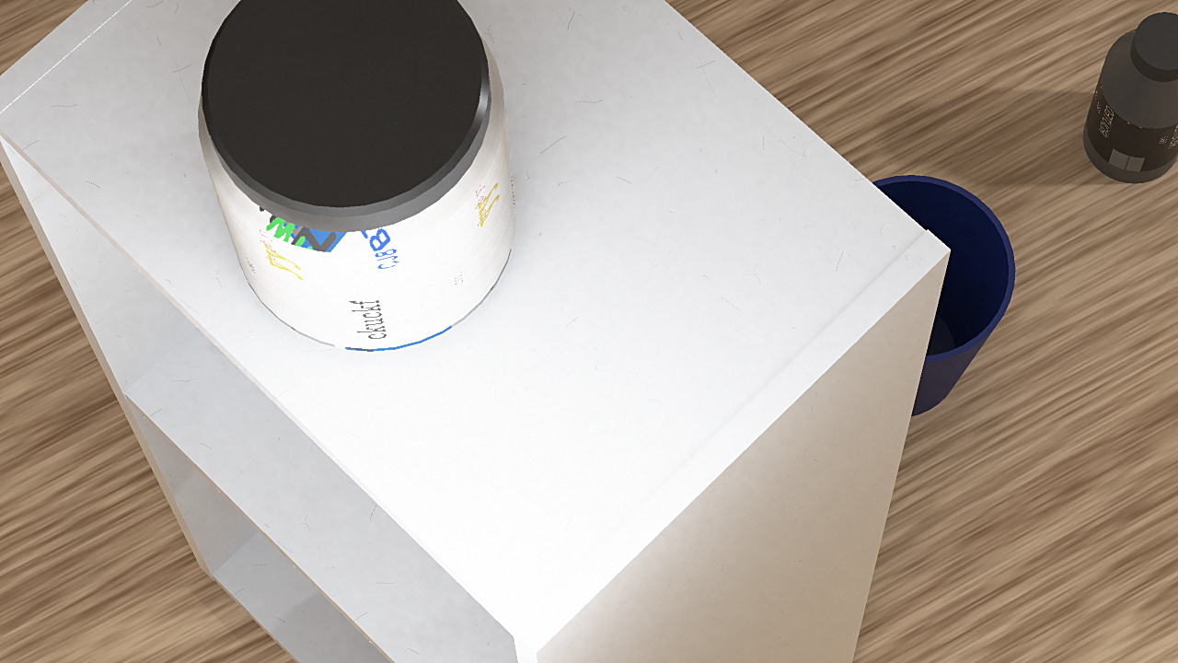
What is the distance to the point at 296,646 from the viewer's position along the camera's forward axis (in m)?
1.43

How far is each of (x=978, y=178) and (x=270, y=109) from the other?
0.73 m

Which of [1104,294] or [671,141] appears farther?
[1104,294]

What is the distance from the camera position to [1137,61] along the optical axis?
4.667ft

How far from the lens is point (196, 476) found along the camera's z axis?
1.33 m

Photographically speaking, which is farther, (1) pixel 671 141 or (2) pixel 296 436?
(2) pixel 296 436

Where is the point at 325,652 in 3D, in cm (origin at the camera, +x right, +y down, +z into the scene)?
(-12.4, 15.0, 142.7)

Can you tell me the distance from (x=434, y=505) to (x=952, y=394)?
60.5 cm

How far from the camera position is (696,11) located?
5.094ft

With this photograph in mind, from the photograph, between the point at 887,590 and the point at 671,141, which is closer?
the point at 671,141

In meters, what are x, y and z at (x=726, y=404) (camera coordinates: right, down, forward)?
(0.042, 0.022, 0.924)

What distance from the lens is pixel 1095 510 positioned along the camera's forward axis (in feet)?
4.77

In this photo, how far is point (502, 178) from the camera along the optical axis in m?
0.89

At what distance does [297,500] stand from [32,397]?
0.34 metres

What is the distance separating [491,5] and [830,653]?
46.1 cm

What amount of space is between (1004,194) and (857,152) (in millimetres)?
76

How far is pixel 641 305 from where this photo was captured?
93.6 centimetres

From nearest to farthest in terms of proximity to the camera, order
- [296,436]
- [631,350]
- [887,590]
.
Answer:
[631,350], [296,436], [887,590]

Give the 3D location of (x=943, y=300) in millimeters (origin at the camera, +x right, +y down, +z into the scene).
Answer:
(172, -15, 1473)

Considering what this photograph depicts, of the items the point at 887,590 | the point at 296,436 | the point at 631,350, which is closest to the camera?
the point at 631,350

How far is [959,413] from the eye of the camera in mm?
1473

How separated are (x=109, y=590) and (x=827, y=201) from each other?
609 millimetres

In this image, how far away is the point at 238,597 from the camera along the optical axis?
1437 mm
